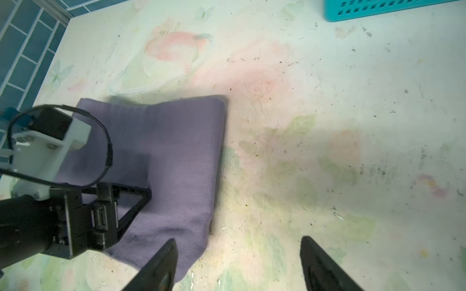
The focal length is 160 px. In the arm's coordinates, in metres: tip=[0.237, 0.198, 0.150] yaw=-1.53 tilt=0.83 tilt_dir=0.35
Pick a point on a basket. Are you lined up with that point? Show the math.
Basket: at (338, 11)
Going straight down, the gripper lands at: (267, 222)
Gap right in the picture ≈ 0.131 m
Gap up in the picture ≈ 0.289 m
Picture right, in the arm's axes = (cos(yaw), sin(yaw)) = (cos(-1.53), sin(-1.53)) = (0.041, -0.999)
Picture up, in the arm's axes = (-sin(yaw), cos(yaw)) = (0.999, 0.041)
Move = gap right × picture right + gap up × picture up = 0.131 × (0.041, -0.999) + 0.289 × (0.999, 0.041) = (0.294, -0.119) m
New position = tip + move = (0.237, 0.198) + (0.294, -0.119) = (0.531, 0.079) m
Distance to move = √(0.294² + (-0.119)²) = 0.317 m
Lined up (within 0.02 m)? 0.317 ≥ 0.02, so no
